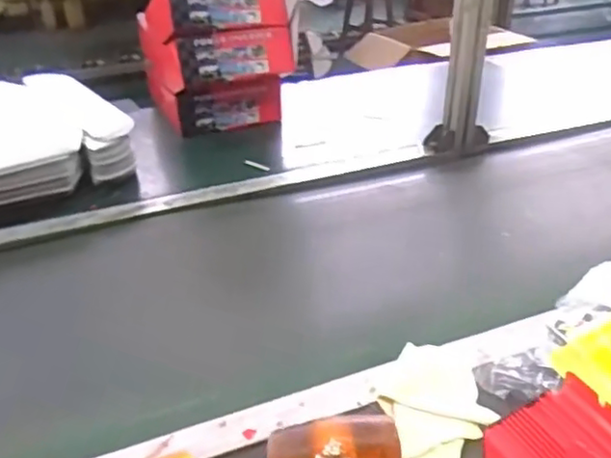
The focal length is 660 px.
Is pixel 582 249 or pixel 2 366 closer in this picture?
pixel 582 249

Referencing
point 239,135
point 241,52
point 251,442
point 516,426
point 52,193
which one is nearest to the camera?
point 516,426

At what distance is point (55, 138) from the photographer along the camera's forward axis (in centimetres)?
118.5

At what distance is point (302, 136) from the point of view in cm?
109.5

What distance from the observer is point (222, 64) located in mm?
1021

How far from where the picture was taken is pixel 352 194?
96.1 centimetres

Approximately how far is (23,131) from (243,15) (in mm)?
455

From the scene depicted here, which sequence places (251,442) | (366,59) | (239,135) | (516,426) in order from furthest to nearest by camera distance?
(366,59)
(239,135)
(251,442)
(516,426)

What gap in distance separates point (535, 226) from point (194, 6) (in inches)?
23.72

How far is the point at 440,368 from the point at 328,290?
0.305 metres

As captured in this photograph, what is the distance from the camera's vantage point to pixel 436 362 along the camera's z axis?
25.59 inches

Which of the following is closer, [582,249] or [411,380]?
[411,380]

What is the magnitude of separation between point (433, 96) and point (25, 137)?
0.721m

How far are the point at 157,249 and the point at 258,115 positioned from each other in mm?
354

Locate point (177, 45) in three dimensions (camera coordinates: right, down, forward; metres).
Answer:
(-0.196, -0.281, 1.018)

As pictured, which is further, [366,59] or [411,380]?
[366,59]

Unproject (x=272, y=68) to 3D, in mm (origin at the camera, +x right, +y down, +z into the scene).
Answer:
(-53, -255, 1058)

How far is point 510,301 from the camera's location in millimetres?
958

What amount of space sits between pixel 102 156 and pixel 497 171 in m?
0.593

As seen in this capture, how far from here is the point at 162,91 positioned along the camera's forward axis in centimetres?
118.5

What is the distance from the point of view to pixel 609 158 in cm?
101.2

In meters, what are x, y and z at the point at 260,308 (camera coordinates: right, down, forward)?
(-0.063, 0.110, 0.926)

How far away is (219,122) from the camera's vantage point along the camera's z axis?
3.665 ft
